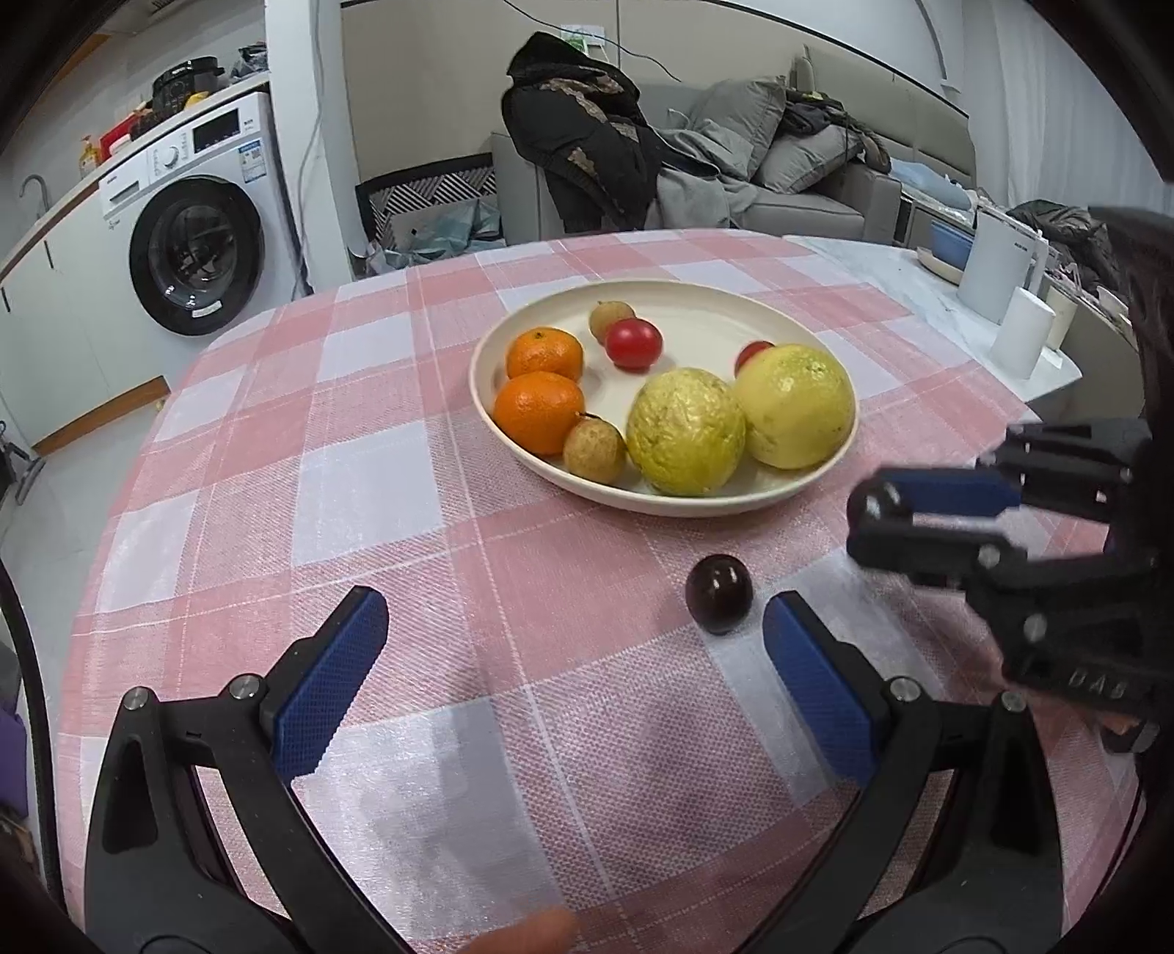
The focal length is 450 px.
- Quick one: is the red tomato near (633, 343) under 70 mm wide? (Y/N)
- Y
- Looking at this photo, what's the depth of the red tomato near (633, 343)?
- About 0.228 m
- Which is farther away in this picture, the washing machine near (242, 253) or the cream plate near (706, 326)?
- The washing machine
